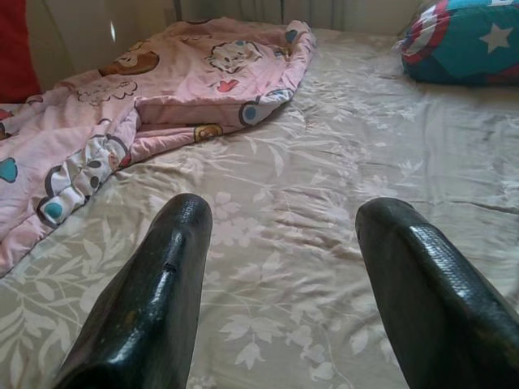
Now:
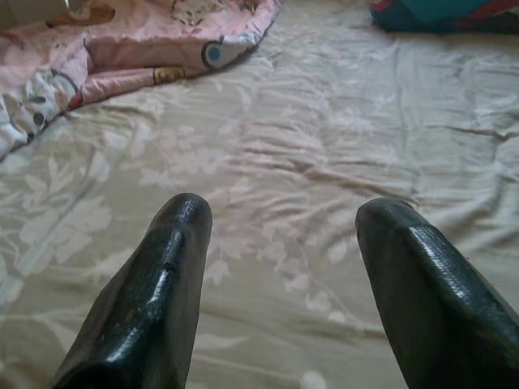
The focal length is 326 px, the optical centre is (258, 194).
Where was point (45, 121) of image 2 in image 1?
[99, 183]
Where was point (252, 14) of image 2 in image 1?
[287, 64]
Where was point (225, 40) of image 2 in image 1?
[261, 100]
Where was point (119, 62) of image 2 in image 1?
[164, 121]
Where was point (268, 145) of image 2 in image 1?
[298, 216]
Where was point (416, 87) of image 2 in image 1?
[444, 153]
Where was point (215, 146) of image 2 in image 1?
[249, 215]
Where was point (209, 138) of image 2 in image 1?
[244, 206]
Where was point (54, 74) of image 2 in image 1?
[109, 138]
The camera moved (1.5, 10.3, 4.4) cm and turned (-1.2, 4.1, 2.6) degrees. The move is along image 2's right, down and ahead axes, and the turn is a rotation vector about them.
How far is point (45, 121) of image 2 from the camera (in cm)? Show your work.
In image 1: (99, 183)
Lens distortion: small
Corrected for the turn = (99, 183) rotated by (1.2, -4.1, -2.6) degrees = (68, 184)
Shift in y = 184 − 121 = 63 px
Pixels from centre = 184 − 194 = -10 px
Depth = (focal length × move down − pixels from centre × move ahead) / shift = (326 × 10.3 − (-10) × 4.4) / 63 = (3357.8 − (-44)) / 63 = 3401.8 / 63 = 54.0 cm
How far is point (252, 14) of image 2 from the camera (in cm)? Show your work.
In image 1: (287, 64)
Lens distortion: small
Corrected for the turn = (287, 64) rotated by (1.2, -4.1, -2.6) degrees = (258, 56)
Shift in y = 56 − 14 = 42 px
Pixels from centre = 56 − 194 = -138 px
Depth = (focal length × move down − pixels from centre × move ahead) / shift = (326 × 10.3 − (-138) × 4.4) / 42 = (3357.8 − (-607.2)) / 42 = 3965 / 42 = 94.4 cm
